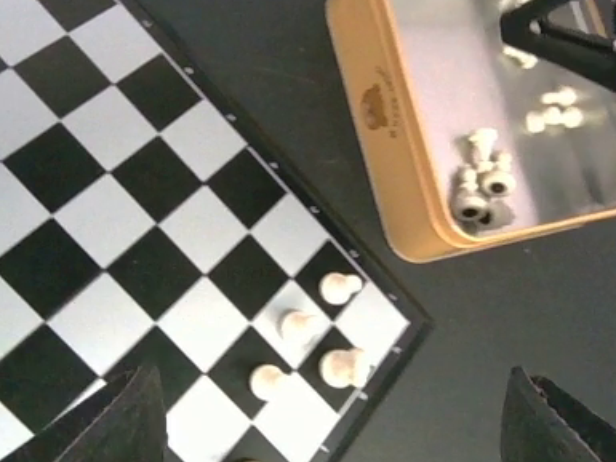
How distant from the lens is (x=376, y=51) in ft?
1.140

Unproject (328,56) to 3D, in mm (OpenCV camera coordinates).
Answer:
(13, -107, 378)

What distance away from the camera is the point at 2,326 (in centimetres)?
25.7

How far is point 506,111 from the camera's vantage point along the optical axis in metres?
0.431

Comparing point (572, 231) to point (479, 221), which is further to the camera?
point (572, 231)

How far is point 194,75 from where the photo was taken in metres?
0.319

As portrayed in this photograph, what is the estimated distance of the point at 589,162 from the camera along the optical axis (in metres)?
0.437

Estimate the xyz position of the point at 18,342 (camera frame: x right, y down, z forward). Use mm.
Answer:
(-116, 44, 258)

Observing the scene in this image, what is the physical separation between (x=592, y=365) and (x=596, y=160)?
0.141m

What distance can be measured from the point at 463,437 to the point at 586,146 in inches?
8.83

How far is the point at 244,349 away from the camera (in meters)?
0.298

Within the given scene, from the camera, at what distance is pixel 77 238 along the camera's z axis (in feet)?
0.907

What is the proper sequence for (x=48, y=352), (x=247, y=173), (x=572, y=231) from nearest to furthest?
(x=48, y=352) → (x=247, y=173) → (x=572, y=231)

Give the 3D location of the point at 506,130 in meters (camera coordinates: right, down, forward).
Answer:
(0.137, -0.070, 0.426)

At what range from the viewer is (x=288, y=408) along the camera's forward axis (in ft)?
0.987

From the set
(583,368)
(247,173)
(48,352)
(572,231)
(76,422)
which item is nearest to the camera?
(76,422)

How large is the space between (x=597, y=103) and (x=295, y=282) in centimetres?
26.4

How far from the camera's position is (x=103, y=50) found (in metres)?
0.300

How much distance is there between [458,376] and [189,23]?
0.252 metres

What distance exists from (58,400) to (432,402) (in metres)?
0.197

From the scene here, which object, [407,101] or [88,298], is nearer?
[88,298]

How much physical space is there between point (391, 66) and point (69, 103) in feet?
0.543

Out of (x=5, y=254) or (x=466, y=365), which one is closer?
(x=5, y=254)
